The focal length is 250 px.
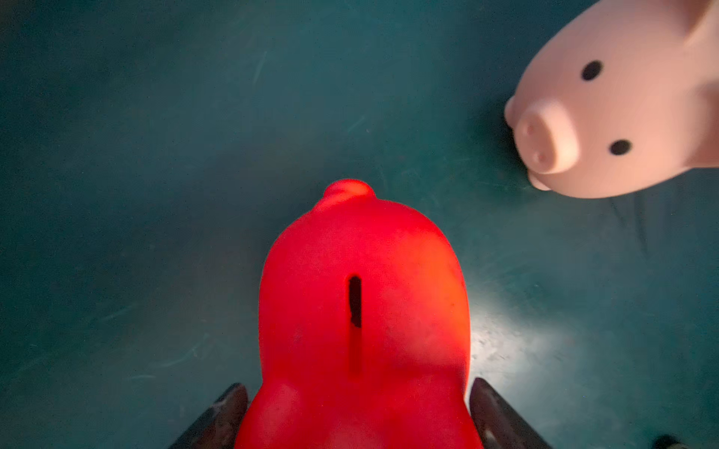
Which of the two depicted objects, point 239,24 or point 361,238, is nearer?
point 361,238

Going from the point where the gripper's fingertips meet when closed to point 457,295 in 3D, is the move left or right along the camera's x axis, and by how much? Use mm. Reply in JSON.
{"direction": "right", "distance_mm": 34}

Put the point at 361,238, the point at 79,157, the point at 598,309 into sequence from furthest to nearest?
the point at 598,309 → the point at 79,157 → the point at 361,238

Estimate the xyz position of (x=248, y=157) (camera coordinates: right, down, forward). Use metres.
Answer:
(-0.076, -0.052, 0.178)

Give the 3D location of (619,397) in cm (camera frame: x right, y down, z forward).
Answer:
(22.2, 12.7, 21.0)

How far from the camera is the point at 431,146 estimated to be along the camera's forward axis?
0.619 ft

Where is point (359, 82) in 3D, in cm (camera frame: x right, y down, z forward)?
(0.3, -10.5, 18.3)

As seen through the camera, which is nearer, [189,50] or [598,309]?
[189,50]

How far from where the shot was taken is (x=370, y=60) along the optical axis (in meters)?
0.183

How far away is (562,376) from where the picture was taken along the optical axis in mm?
205

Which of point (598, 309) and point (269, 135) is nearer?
point (269, 135)

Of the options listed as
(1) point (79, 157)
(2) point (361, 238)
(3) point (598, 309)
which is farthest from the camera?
(3) point (598, 309)

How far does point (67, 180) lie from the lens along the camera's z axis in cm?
16.9

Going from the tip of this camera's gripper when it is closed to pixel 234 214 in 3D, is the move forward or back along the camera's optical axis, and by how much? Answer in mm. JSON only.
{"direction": "forward", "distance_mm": 83}

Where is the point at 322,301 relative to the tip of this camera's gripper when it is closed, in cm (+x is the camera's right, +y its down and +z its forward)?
(-1.1, -3.1, -1.5)

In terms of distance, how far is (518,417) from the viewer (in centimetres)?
6.8

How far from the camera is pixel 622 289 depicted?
207mm

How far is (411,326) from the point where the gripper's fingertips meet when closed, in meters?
0.035

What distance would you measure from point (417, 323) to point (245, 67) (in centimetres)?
19.4

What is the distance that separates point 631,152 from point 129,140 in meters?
0.293

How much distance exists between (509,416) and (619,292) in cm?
22.3

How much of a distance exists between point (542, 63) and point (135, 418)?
337mm

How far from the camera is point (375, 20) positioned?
18.3cm

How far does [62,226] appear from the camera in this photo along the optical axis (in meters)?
0.169

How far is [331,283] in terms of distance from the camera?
81 mm

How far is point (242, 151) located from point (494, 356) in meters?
0.240

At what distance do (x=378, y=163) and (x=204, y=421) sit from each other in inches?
6.40
